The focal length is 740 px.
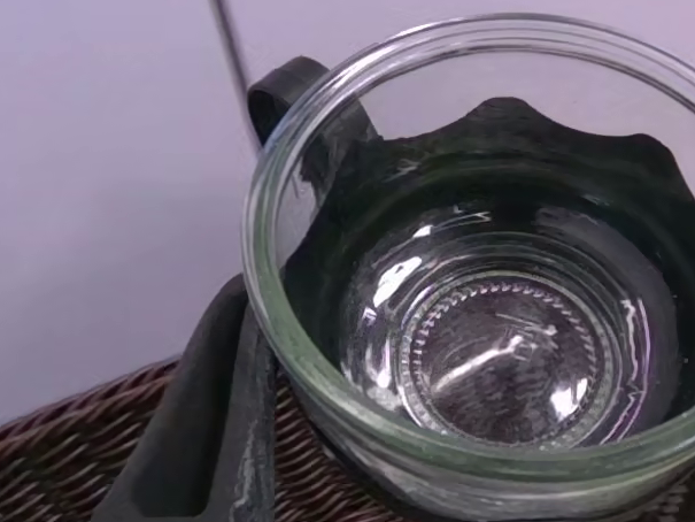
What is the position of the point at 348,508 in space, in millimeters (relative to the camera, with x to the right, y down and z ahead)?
(1, 114, 337)

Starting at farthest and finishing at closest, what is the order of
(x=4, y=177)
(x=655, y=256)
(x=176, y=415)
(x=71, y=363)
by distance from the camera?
(x=71, y=363) > (x=4, y=177) > (x=655, y=256) > (x=176, y=415)

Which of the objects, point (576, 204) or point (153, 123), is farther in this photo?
point (153, 123)

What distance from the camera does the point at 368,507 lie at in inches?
13.23

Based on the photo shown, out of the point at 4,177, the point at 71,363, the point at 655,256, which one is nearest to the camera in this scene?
the point at 655,256

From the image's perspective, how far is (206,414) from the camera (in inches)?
3.90

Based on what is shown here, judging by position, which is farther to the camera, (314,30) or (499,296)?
(314,30)

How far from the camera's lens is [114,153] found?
26.4 cm

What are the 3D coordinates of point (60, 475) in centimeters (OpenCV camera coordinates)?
(-10.6, 8.1, 29.0)

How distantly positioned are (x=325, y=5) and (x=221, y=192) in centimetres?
7.6

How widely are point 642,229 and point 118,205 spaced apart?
197 mm

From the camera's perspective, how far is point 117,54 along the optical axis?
0.25 metres

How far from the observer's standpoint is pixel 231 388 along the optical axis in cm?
10.3

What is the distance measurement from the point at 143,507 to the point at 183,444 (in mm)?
11

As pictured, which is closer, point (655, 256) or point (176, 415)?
point (176, 415)

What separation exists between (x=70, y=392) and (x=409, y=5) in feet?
0.64

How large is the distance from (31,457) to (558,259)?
0.745 feet

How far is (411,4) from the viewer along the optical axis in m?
0.28

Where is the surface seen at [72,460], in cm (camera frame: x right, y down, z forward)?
(-10.1, 7.5, 28.9)

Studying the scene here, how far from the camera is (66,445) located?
0.28 metres

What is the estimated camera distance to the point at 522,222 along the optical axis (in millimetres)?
132

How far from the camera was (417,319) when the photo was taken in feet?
0.42

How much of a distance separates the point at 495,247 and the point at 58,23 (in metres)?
0.17
